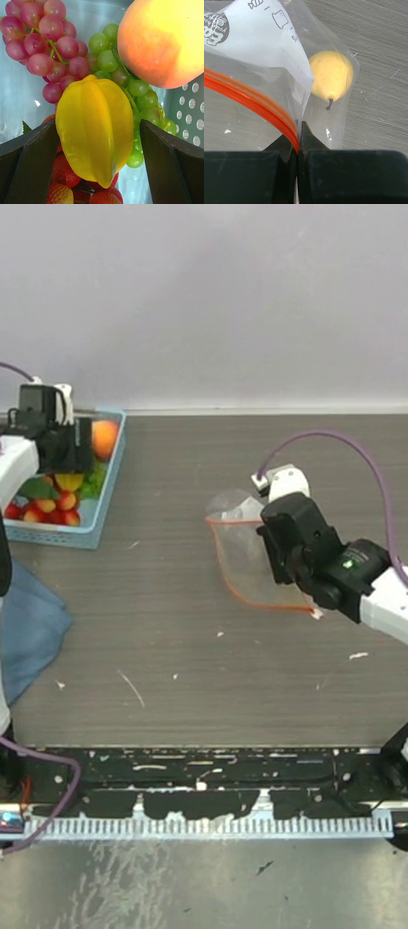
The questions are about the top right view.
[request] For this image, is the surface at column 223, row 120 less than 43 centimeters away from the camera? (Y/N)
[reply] Y.
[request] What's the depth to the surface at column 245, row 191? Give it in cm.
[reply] 2.9 centimeters.
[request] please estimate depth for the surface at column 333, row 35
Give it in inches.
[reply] 12.5 inches.
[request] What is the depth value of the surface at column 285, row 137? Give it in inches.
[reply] 4.0 inches.
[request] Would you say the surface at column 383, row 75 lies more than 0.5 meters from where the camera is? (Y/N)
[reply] N.
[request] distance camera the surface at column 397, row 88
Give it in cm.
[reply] 33.7 centimeters.
